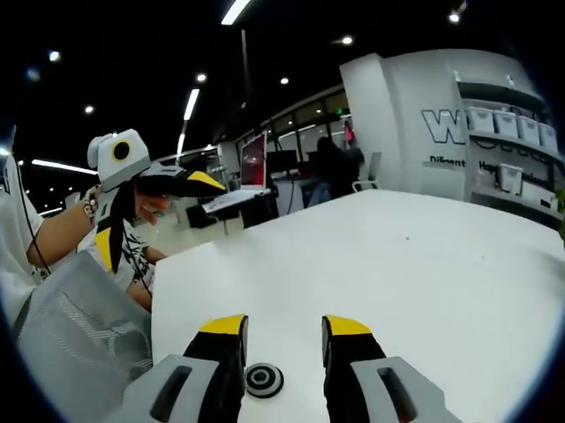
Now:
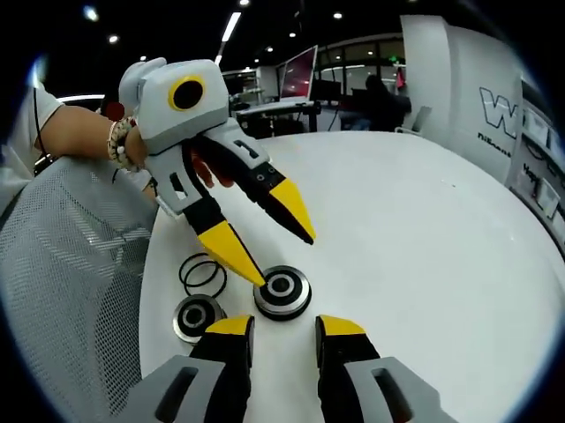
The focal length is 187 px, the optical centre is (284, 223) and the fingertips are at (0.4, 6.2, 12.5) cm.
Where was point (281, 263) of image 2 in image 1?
[258, 361]
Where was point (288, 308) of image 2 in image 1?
[268, 390]
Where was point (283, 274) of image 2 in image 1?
[261, 369]
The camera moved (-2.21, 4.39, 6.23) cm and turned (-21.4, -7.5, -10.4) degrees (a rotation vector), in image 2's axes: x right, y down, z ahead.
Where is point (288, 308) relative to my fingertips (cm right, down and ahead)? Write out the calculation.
Same point in image 1: (268, 390)
Lens distortion: too large to triangulate
Depth ≈ 11.6 cm
Right of the camera ≈ 0.3 cm
Down from the camera ≈ 5.6 cm
Offset = (right, down, depth) - fingertips = (0.3, 5.6, 11.6) - (0.4, 6.2, 12.5) = (-0.1, -0.6, -0.9) cm
Is that point where the fingertips would close? yes
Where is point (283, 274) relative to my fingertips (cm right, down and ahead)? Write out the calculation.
Same point in image 1: (261, 369)
Lens distortion: too large to triangulate
Depth ≈ 13.6 cm
Right of the camera = (x - centre x) * depth / focal length = (283 - 284) * 13.6 / 187 = -0.1 cm
Down from the camera = (y - centre y) * depth / focal length = (274 - 223) * 13.6 / 187 = 3.7 cm
Offset = (right, down, depth) - fingertips = (-0.1, 3.7, 13.6) - (0.4, 6.2, 12.5) = (-0.5, -2.5, 1.1) cm
Is that point where the fingertips would close? no
